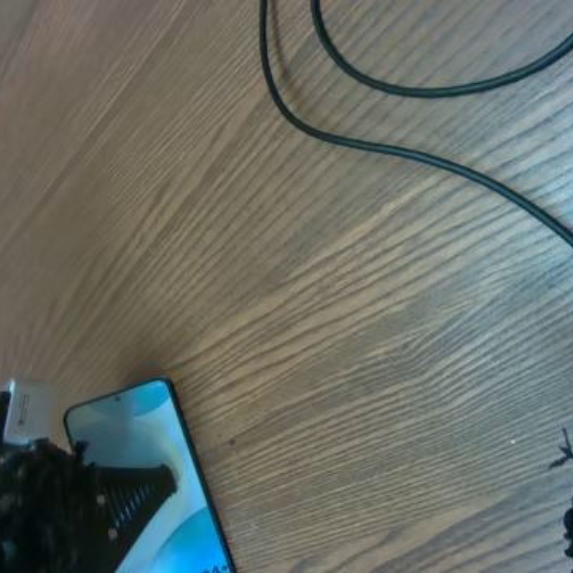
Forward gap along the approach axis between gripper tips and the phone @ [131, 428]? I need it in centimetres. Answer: 24.3
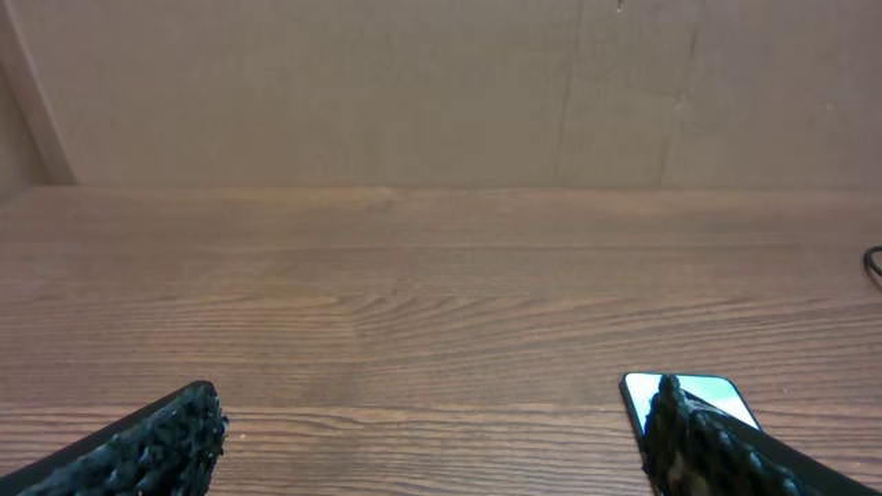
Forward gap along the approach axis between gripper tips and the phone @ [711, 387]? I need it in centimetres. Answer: 15.9
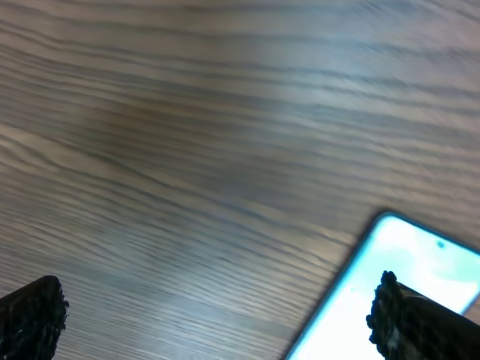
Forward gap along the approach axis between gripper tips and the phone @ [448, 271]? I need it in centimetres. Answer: 7.0
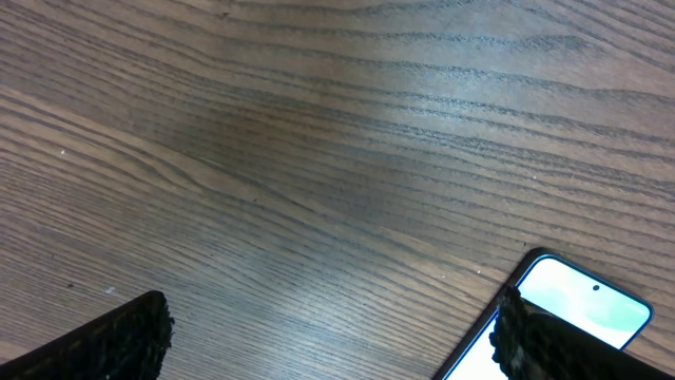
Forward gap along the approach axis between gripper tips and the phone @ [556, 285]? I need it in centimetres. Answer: 7.0
